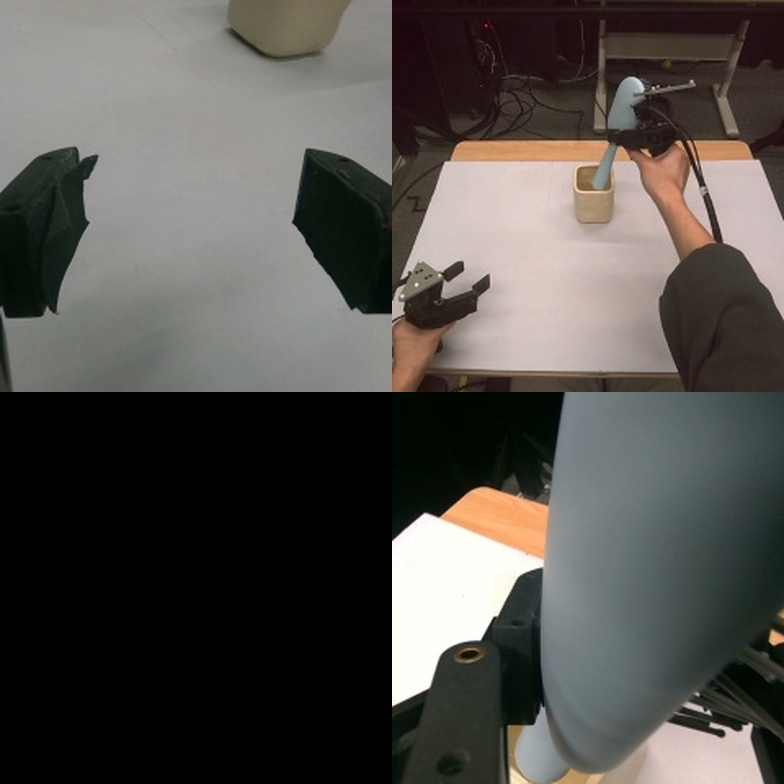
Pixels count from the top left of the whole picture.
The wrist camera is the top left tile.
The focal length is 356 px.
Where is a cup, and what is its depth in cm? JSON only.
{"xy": [289, 25], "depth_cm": 28.1}
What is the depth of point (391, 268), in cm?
7.8
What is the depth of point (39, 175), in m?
0.089
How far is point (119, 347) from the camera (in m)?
0.129
